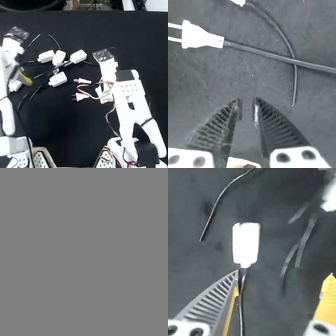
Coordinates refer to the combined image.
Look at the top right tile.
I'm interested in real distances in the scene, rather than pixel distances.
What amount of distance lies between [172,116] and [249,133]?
0.326 ft

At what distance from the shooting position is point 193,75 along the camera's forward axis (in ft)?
0.588

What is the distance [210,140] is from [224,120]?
1.9cm

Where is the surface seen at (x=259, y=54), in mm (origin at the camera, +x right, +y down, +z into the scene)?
(8, -31, 169)

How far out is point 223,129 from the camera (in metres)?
0.096

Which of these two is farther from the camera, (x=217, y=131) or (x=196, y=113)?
(x=196, y=113)

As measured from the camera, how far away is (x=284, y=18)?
15.5cm

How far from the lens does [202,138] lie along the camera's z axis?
89 millimetres

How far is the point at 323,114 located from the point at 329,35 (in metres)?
0.094

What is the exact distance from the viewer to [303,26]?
0.516 ft

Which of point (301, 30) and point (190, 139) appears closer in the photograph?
point (190, 139)

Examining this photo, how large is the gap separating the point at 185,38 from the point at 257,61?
0.077m

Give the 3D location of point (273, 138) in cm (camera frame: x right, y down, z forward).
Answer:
(1.2, 3.0, 8.8)

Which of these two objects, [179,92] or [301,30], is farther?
[179,92]

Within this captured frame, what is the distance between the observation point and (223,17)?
156mm

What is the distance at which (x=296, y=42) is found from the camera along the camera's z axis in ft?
0.536

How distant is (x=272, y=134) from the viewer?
9.1cm
